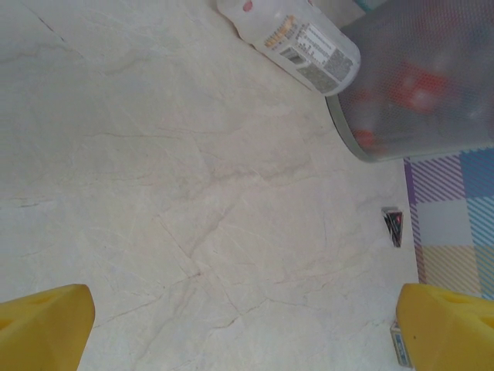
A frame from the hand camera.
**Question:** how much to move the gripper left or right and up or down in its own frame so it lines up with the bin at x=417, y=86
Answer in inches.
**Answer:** Right 7.6 in; up 1.0 in

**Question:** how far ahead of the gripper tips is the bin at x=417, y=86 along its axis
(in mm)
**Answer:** 279 mm

